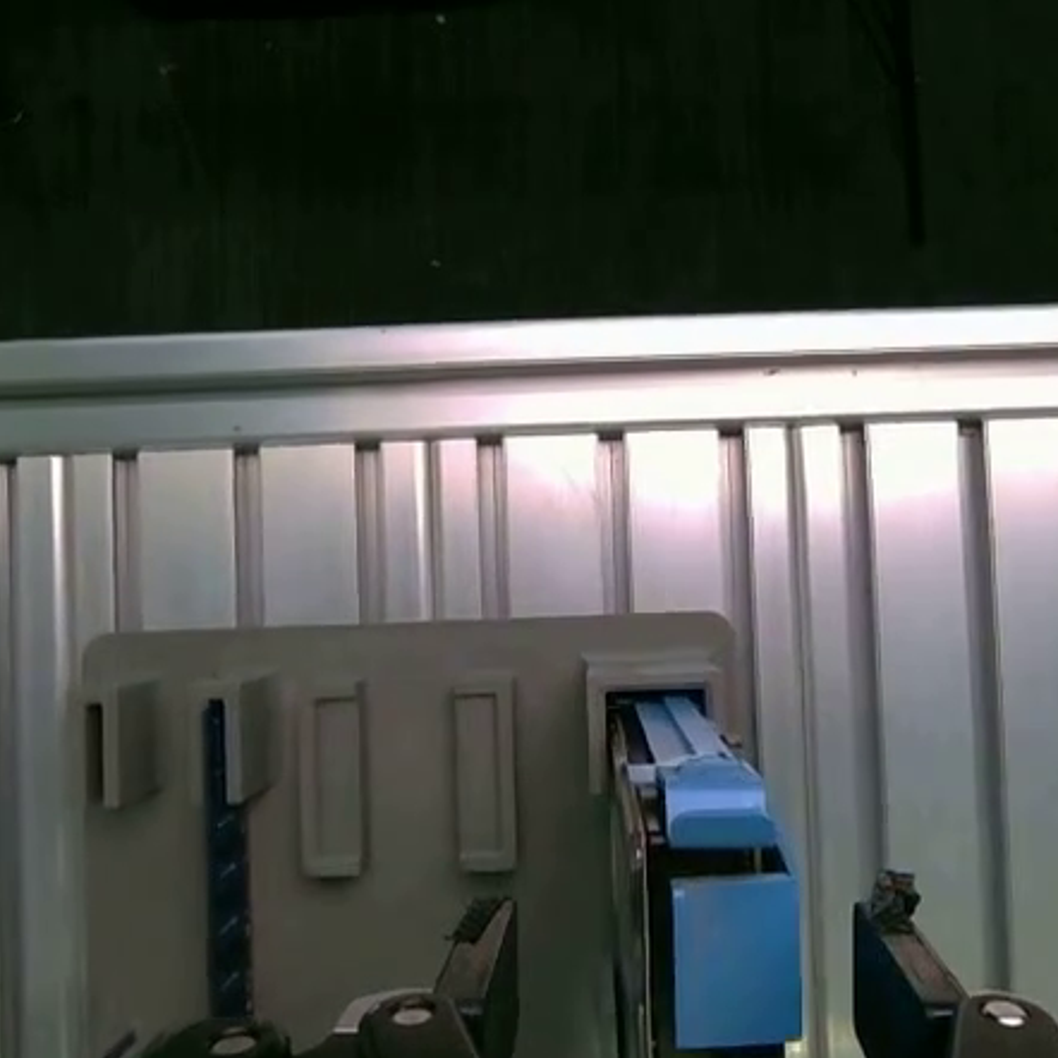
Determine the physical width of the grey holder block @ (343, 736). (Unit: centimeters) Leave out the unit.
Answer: 1.9
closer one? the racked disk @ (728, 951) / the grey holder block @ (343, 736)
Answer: racked disk
